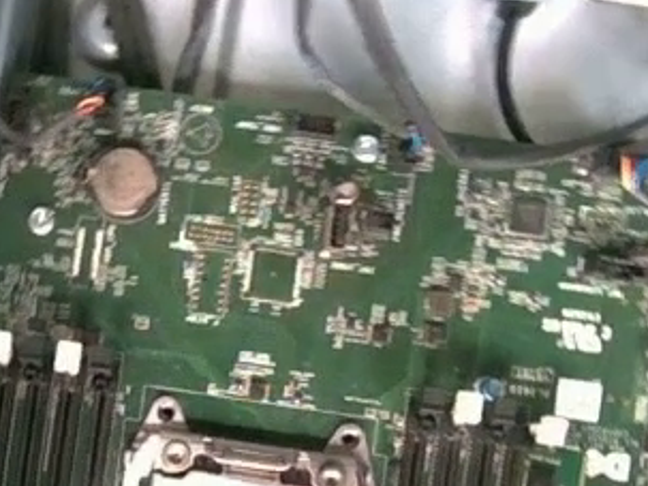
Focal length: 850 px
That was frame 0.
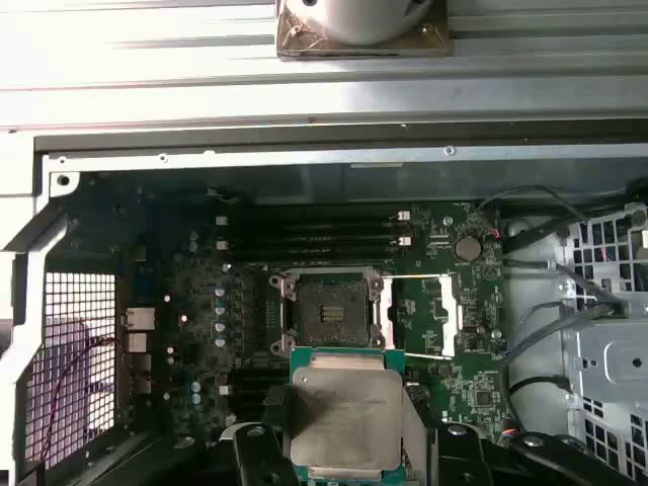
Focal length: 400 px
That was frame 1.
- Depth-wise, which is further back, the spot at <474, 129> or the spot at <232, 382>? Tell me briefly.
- The spot at <232, 382> is more distant.
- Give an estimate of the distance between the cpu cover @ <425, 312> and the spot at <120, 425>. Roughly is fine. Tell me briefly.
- roughly 253 mm
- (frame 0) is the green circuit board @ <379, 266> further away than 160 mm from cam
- Yes
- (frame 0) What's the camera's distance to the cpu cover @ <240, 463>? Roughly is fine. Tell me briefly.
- Roughly 244 mm from the viewpoint.
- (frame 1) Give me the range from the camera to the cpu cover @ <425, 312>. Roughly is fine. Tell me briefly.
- Maybe 332 mm.
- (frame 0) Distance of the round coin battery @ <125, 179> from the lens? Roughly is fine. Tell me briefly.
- Estimated at 252 mm.
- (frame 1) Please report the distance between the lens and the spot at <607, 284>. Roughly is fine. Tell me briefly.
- About 298 mm.
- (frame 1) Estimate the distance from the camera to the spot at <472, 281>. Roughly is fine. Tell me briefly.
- 333 mm.
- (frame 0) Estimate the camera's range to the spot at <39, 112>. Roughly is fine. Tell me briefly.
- Approximately 258 mm.
